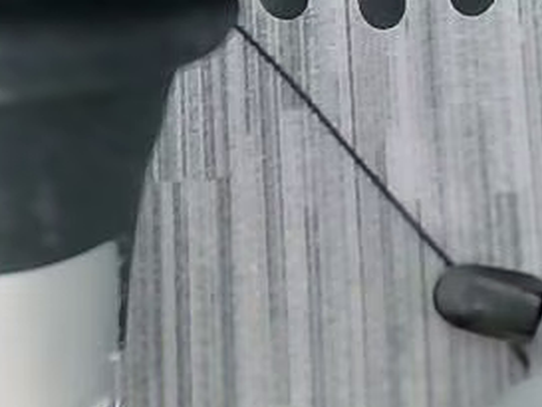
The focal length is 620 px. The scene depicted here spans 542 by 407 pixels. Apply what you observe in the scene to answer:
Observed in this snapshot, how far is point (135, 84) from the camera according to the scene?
6.6cm

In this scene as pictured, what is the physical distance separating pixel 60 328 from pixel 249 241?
0.527 metres

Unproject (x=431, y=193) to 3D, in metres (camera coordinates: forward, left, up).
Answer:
(0.564, -0.149, 0.009)

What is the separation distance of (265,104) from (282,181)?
77 millimetres

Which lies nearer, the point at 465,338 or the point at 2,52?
the point at 2,52

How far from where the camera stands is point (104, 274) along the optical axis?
81 millimetres

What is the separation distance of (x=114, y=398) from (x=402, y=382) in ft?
1.675

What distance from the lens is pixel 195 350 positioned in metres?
0.620

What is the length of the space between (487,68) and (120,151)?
1.767 feet

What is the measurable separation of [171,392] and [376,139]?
306 millimetres

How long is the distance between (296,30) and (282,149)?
11.6 cm

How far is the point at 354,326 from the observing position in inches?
22.94

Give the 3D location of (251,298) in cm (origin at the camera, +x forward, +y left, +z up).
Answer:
(60.6, 1.7, -8.8)

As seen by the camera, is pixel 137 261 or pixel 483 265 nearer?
pixel 483 265

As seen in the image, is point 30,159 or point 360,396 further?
point 360,396

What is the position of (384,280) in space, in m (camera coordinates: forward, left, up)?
(0.576, -0.105, -0.071)

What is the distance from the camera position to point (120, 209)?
77 mm

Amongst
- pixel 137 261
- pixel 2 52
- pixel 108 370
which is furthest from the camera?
pixel 137 261

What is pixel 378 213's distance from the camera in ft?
1.891

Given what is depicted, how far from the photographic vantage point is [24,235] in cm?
6.8

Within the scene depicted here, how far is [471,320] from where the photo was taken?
0.546 m

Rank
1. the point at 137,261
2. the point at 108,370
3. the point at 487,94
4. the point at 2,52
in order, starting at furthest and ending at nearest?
the point at 137,261
the point at 487,94
the point at 108,370
the point at 2,52

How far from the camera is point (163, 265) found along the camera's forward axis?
0.627 metres
